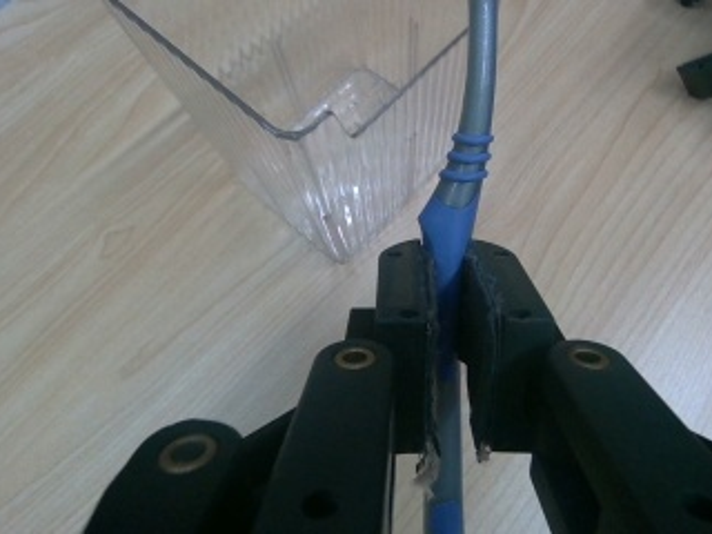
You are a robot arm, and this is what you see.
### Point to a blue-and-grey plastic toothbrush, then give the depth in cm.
<461, 167>, 9.5 centimetres

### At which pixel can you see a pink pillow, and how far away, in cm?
pink pillow not found

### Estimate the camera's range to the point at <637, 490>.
4.7 centimetres

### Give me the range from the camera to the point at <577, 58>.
26.6 centimetres

